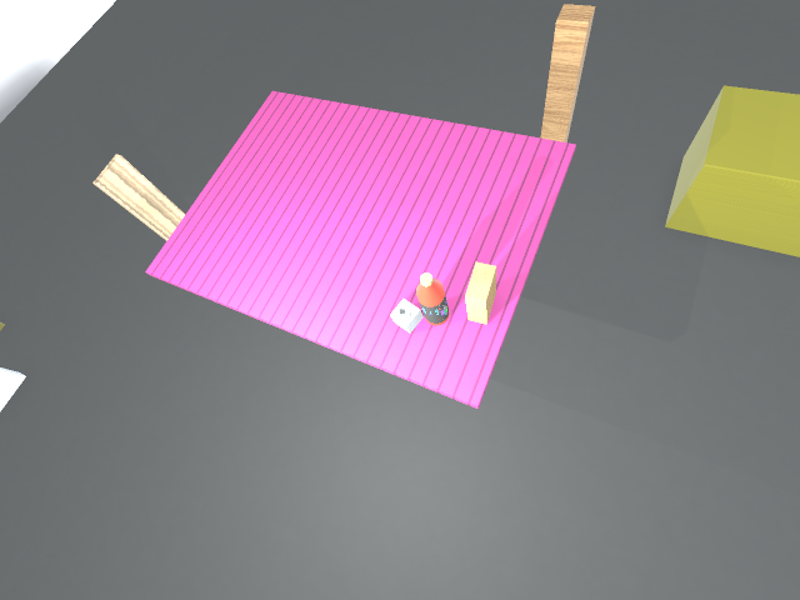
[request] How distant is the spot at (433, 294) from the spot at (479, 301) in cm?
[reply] 11.4
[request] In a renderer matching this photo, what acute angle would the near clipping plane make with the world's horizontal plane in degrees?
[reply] 27
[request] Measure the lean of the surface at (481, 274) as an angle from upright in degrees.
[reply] 90
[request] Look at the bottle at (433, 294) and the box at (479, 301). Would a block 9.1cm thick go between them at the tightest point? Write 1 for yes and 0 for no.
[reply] 0
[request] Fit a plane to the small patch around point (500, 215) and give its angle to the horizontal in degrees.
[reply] 0
